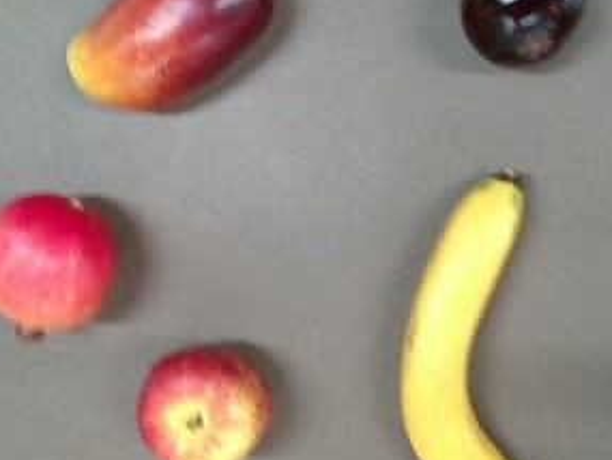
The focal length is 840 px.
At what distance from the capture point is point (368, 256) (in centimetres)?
48.7

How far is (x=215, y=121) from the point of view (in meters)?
0.498

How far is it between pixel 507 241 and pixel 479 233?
0.055ft

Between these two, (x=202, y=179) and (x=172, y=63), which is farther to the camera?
(x=202, y=179)

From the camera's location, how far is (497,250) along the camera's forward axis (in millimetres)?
443

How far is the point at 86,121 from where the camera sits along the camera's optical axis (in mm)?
514

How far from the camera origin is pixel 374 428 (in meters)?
0.494

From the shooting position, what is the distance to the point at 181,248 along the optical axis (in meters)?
0.509

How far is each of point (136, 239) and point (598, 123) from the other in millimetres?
276

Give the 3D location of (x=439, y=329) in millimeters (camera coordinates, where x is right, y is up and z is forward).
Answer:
(72, -54, 445)

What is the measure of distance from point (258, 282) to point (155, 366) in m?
0.080

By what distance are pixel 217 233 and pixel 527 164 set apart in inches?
7.23

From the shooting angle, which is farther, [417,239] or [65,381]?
[65,381]

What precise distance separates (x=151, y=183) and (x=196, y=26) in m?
0.107

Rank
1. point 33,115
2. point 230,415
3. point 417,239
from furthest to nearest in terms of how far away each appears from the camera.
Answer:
point 33,115
point 417,239
point 230,415

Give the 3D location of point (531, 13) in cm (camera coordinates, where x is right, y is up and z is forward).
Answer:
(10.8, 10.3, 40.9)

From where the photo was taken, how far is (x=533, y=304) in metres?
0.470

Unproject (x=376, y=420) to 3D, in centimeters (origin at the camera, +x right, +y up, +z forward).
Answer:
(4.3, -11.5, 49.4)

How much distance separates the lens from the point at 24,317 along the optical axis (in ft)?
1.525

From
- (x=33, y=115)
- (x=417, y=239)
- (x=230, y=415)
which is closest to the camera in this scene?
(x=230, y=415)

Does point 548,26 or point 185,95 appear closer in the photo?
point 548,26

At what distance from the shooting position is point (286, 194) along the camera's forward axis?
49.3 centimetres

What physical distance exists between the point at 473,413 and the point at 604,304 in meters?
0.096
